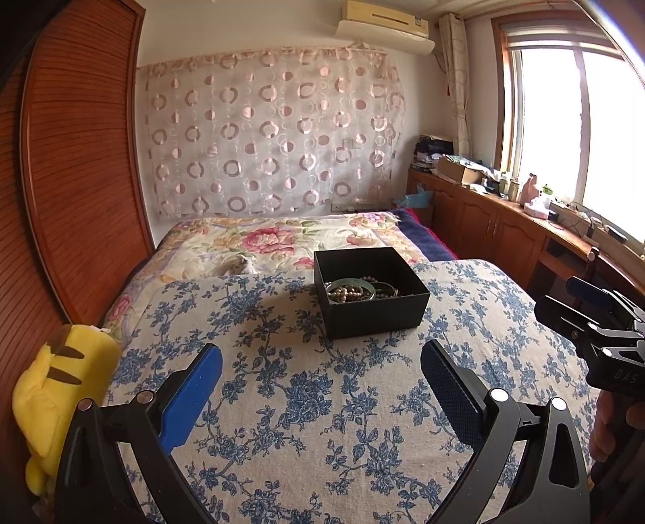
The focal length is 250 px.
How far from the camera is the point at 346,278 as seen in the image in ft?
1.159

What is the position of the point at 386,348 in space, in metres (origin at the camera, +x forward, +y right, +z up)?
(0.282, 0.077, -0.089)

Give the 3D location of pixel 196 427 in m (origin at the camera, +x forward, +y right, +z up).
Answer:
(0.185, -0.121, -0.148)

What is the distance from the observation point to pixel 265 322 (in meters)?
0.318

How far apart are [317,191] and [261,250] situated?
118.3 centimetres

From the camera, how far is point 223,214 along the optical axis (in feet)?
6.628

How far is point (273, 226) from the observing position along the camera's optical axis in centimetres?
133.9

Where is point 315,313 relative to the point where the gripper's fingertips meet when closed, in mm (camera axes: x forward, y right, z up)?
(205, -8, -19)

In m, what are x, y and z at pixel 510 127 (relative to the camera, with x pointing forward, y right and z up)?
(1.284, 1.514, 1.182)

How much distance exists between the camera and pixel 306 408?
0.215 metres

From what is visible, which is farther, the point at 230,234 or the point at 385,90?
the point at 385,90

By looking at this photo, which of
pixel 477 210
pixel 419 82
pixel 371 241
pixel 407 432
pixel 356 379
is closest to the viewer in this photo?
pixel 407 432

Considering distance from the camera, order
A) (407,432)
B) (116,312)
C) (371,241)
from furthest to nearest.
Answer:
(371,241) > (116,312) > (407,432)

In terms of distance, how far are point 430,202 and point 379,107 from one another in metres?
0.953

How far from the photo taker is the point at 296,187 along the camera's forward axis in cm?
204.6

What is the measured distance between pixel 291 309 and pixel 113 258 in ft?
3.088

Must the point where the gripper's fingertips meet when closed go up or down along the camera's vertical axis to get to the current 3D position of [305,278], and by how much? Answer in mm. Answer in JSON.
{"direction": "up", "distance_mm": 28}

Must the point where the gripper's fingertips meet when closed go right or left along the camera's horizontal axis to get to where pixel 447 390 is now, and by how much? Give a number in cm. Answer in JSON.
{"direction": "right", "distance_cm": 4.8}

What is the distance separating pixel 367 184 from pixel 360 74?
103.3 centimetres

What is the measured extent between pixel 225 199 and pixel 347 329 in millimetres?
2009

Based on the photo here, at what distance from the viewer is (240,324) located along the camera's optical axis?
314 mm

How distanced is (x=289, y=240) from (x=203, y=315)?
0.909m

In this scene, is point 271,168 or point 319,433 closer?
point 319,433

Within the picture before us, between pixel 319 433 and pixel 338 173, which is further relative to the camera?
pixel 338 173

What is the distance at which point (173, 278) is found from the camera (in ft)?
2.666

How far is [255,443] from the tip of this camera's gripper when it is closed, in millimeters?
141

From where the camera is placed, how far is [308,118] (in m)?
1.745
